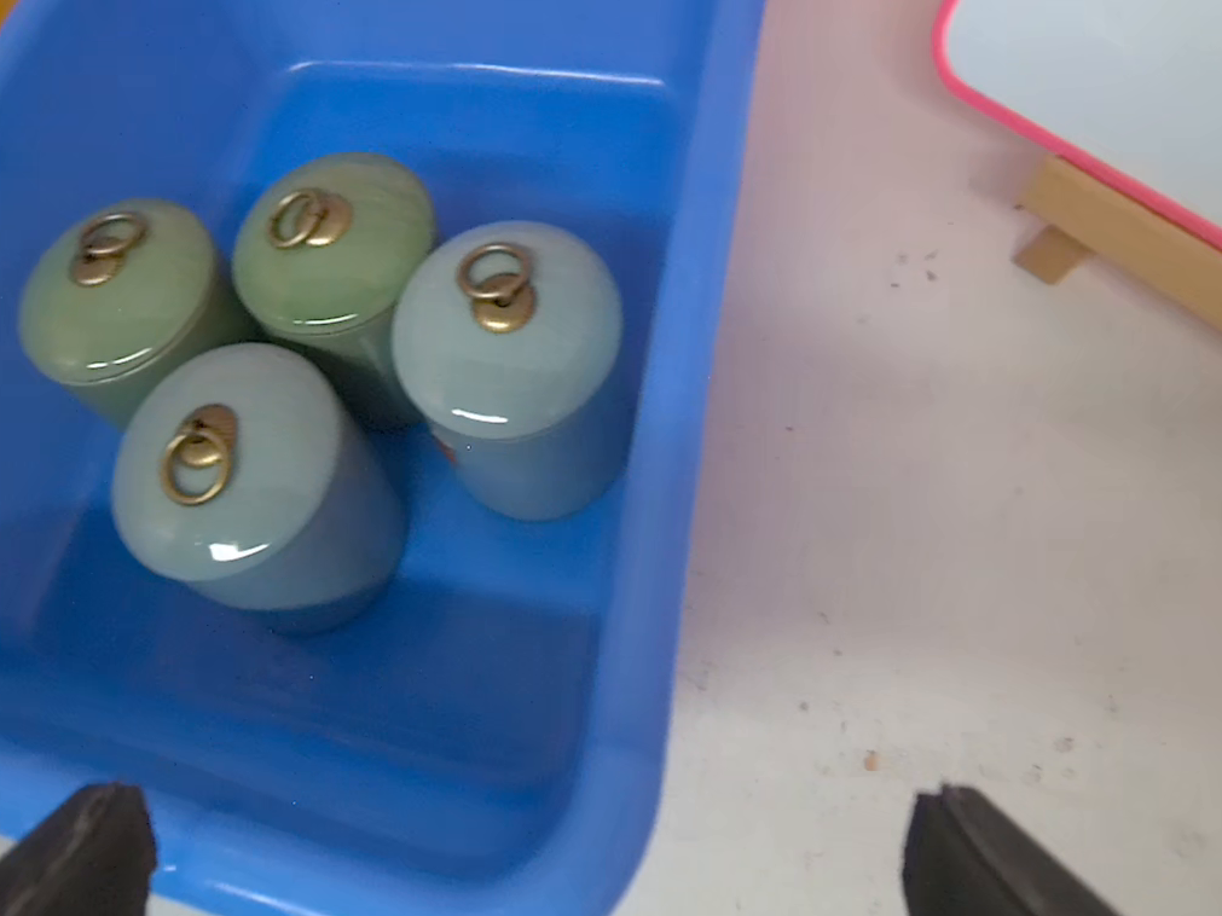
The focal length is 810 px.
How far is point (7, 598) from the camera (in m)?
0.343
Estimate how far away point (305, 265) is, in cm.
29.7
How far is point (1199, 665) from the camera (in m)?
0.284
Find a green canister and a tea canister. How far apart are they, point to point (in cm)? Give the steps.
Green canister: pixel (335, 241), depth ~ 29.8 cm
Tea canister: pixel (513, 301), depth ~ 26.9 cm
Offset in the image plane ~ 7.0 cm
Depth offset = 29.8 - 26.9 = 2.9 cm
Distance = sqrt(offset in the image plane**2 + depth offset**2) = sqrt(7.0**2 + 2.9**2) = 7.6 cm
